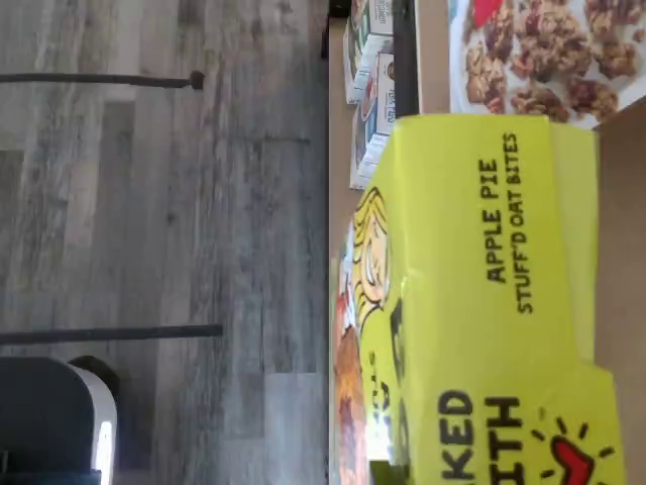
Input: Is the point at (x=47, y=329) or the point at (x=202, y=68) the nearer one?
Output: The point at (x=47, y=329)
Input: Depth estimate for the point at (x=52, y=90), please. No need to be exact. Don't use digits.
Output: One hundred ten centimetres
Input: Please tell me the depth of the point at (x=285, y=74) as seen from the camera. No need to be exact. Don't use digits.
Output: One hundred fourteen centimetres
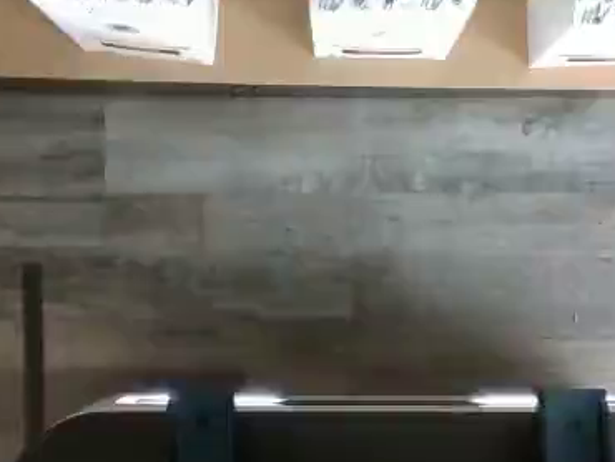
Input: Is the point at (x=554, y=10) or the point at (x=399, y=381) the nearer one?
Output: The point at (x=554, y=10)
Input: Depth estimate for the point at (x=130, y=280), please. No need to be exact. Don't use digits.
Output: Ninety-eight centimetres
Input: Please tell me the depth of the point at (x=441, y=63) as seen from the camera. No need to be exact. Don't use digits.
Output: Ninety-two centimetres
